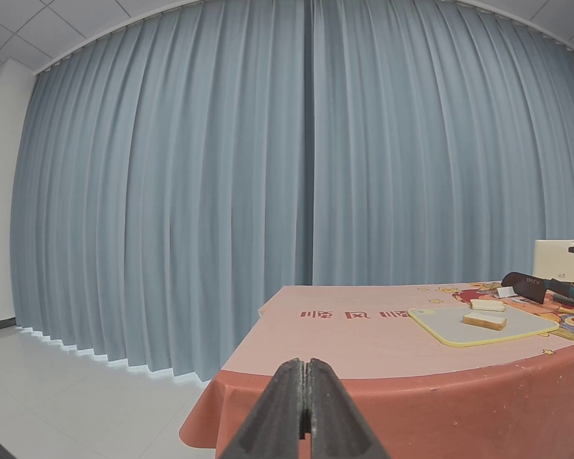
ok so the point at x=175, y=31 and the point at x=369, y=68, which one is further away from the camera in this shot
The point at x=175, y=31.
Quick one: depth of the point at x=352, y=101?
1.31 m.
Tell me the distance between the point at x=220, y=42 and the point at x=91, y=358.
2.46 m.
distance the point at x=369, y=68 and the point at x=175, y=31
1.54 m.
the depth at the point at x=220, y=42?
1.48 m.
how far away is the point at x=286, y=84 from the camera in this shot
1.37 m.
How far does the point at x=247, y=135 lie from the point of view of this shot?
1.39 m.
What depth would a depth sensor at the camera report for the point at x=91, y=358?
1.34 m.
